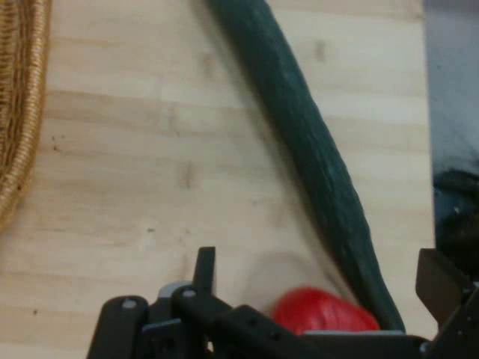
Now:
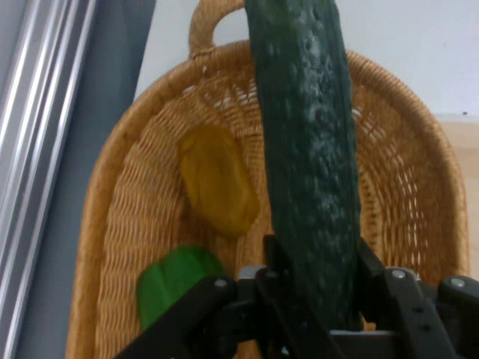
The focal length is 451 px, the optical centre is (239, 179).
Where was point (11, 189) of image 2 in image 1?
out of view
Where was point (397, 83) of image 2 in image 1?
out of view
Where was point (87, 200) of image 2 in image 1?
out of view
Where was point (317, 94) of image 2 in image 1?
out of view
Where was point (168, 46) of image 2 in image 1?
out of view
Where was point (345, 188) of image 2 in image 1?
moved
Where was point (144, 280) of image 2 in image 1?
out of view
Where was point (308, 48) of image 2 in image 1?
out of view
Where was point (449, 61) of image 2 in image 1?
out of view
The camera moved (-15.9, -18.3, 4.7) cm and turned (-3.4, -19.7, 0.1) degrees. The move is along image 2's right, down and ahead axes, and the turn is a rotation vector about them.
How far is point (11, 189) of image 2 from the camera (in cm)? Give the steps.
In image 1: out of view, so can't triangulate
Depth ≈ 43.5 cm
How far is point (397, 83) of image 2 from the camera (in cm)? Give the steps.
In image 1: out of view, so can't triangulate
Depth ≈ 30.6 cm
